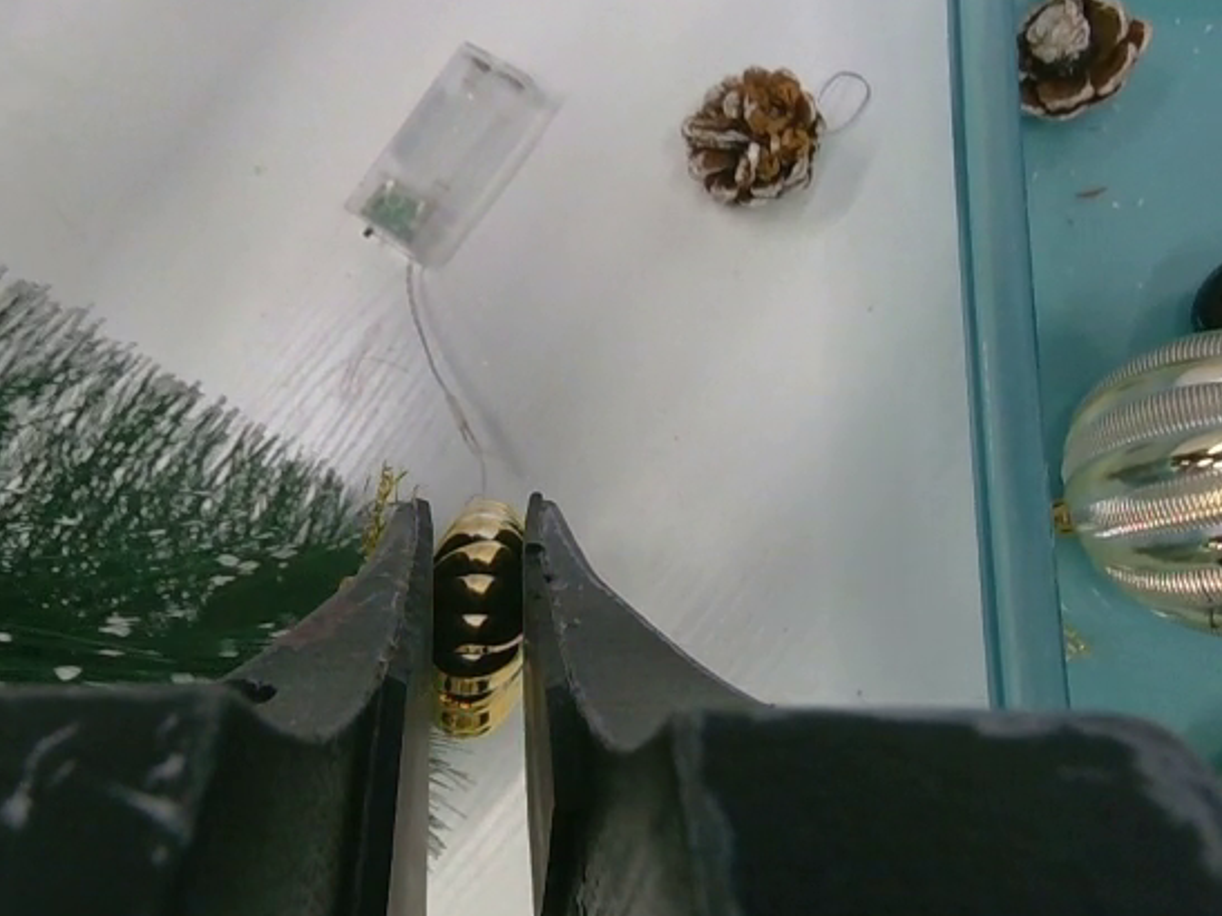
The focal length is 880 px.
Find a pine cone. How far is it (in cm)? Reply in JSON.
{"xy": [756, 132], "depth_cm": 27.1}
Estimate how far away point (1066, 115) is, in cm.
26.4
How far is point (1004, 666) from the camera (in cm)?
18.4
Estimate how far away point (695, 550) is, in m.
0.28
